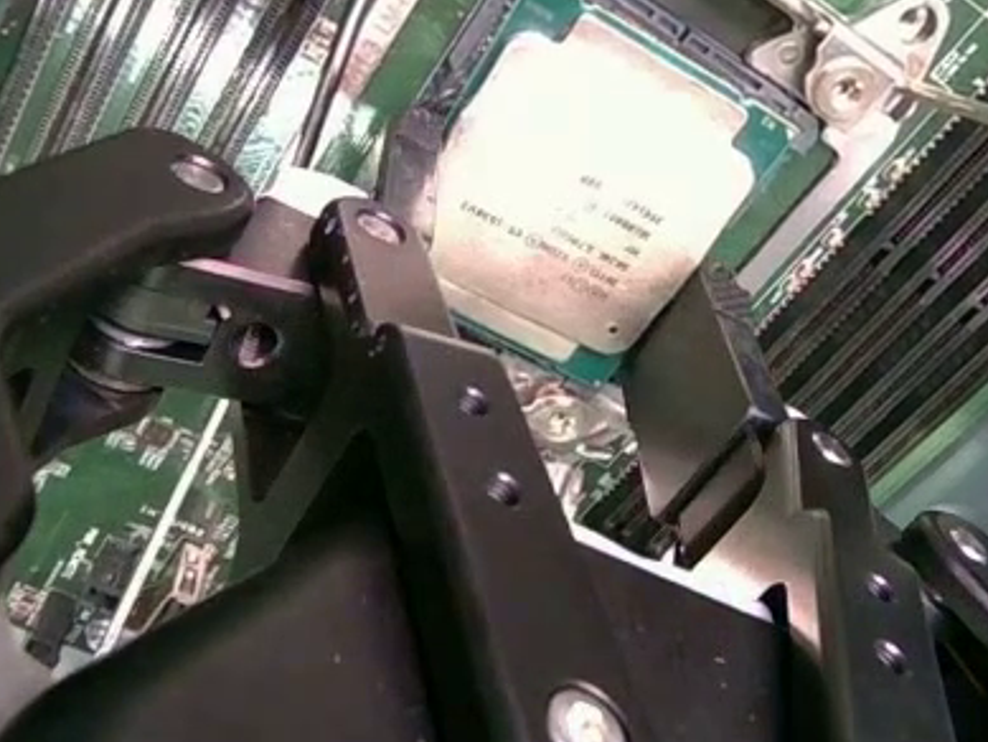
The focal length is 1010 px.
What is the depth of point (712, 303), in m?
0.15
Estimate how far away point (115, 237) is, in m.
0.09
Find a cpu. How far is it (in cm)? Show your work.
Pixel: (600, 196)
Edges: (505, 316), (664, 59)
Size in the image = √((664 − 505)² + (316 − 59)²) = 302 px
Actual size ≈ 4.6 cm
Distance = focal length × actual size ÷ size in the image = 1010 × 4.6 ÷ 302 = 15.4 cm
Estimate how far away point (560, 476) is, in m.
0.18
